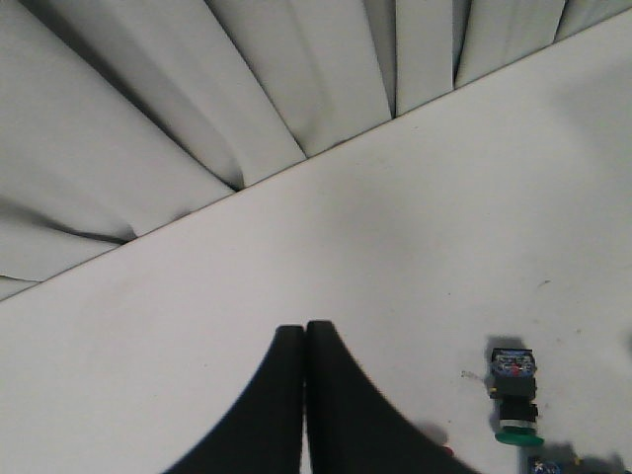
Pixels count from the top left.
When the spot at column 85, row 319 and the spot at column 556, row 377 are compared by distance to the camera, the closer is the spot at column 556, row 377.
Comparing how far the spot at column 289, row 417 and the spot at column 44, row 186 are from the camera, the nearer is the spot at column 289, row 417.
The Euclidean distance from the spot at column 411, row 159 to the spot at column 64, row 152 measures 35 cm.
Seen from the camera, the spot at column 599, row 49 lies at a depth of 56 cm.
The camera depth at the spot at column 64, row 152 is 42 cm.
In camera coordinates, the spot at column 411, row 159 has a depth of 56 cm.
